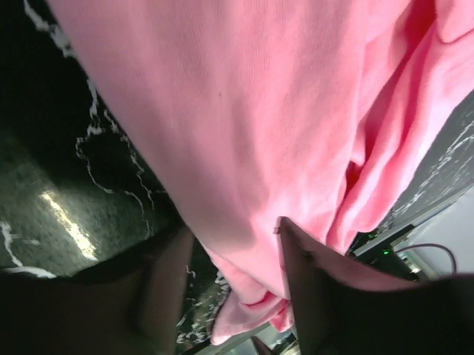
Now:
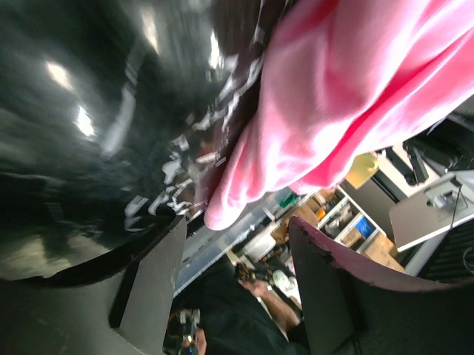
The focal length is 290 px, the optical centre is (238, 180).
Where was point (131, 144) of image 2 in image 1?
[183, 323]
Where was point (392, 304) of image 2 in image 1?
on the gripper
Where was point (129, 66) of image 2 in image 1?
[184, 314]
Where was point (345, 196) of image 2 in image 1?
hidden
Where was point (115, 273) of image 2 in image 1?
on the gripper
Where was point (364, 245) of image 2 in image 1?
out of view
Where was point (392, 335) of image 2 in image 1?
on the gripper
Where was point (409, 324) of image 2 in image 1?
on the gripper
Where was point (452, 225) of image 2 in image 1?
out of view
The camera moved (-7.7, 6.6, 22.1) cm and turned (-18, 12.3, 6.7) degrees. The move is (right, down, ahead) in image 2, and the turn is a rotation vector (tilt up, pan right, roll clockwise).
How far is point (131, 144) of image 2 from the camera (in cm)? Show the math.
Match in image 1: (183, 323)
Lens distortion: small
Corrected for the turn = (183, 323) rotated by (18, -12.3, -6.7) degrees = (135, 235)
Shift in y = 235 - 144 = 91 px
Pixels from centre = 235 - 180 = 55 px
Depth = (focal length · move down - pixels from centre · move ahead) / shift = (290 · 6.6 - 55 · 22.1) / 91 = (1914 - 1215.5) / 91 = 698.5 / 91 = 7.7 cm
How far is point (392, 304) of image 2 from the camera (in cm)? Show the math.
Match in image 1: it moves with the camera, so can't triangulate
Depth ≈ 4.8 cm
